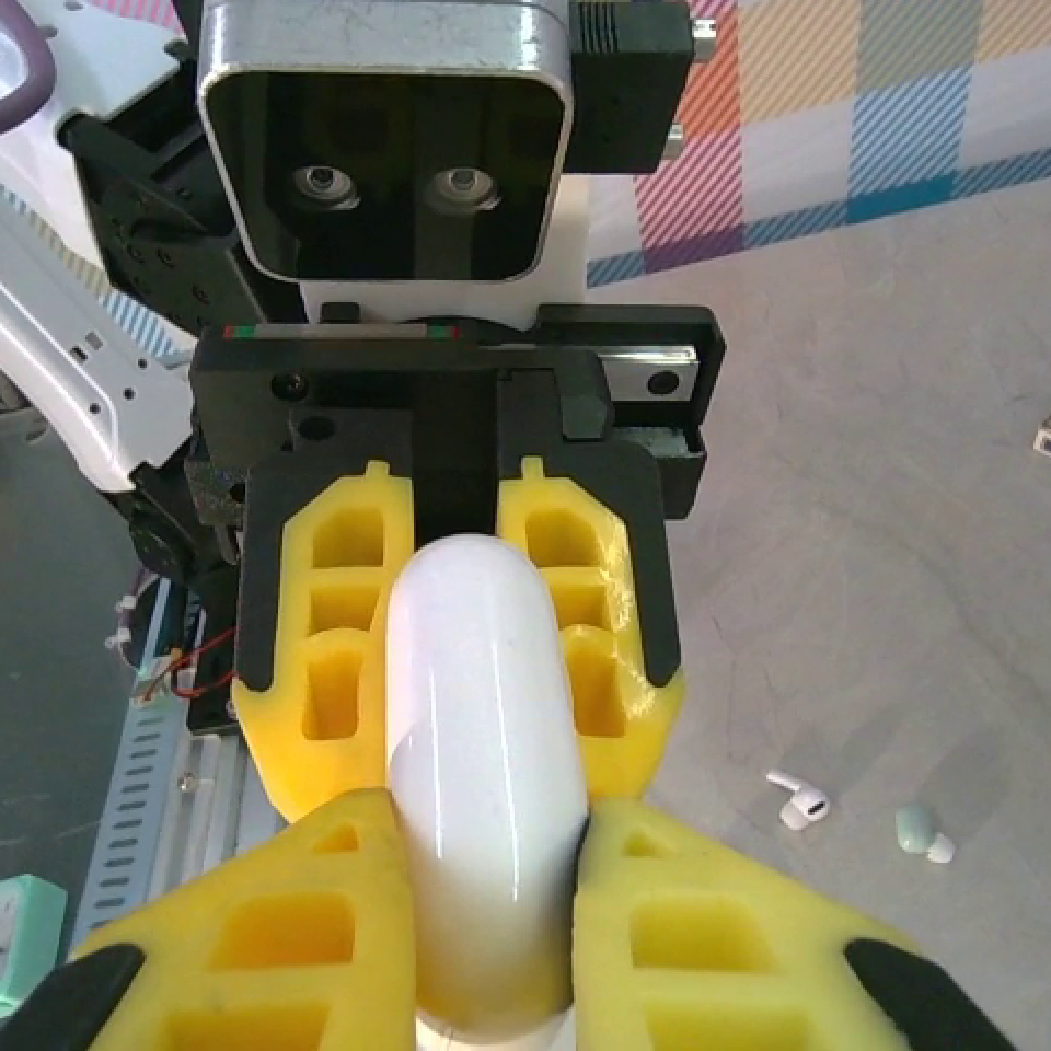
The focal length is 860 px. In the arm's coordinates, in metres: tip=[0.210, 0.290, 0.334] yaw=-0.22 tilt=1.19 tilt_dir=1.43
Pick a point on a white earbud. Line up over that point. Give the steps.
White earbud: at (806, 809)
Spot straight below the gripper: (491, 853)
Gap right in the image ≈ 0.087 m
Gap up in the image ≈ 0.128 m
Image right, in the arm's axes = (cos(yaw), sin(yaw)) = (cos(-0.22), sin(-0.22)) = (0.976, -0.218)
Image up, in the arm's axes = (-sin(yaw), cos(yaw)) = (0.218, 0.976)
Move = gap right · image right + gap up · image up = 0.087 · (0.976, -0.218) + 0.128 · (0.218, 0.976) = (0.113, 0.106) m
Target = tip + move = (0.210, 0.290) + (0.113, 0.106) = (0.323, 0.396) m
Distance to move = √(0.113² + 0.106²) = 0.155 m
Lined up before the move (within 0.02 m)? 0.155 ≥ 0.02, so no
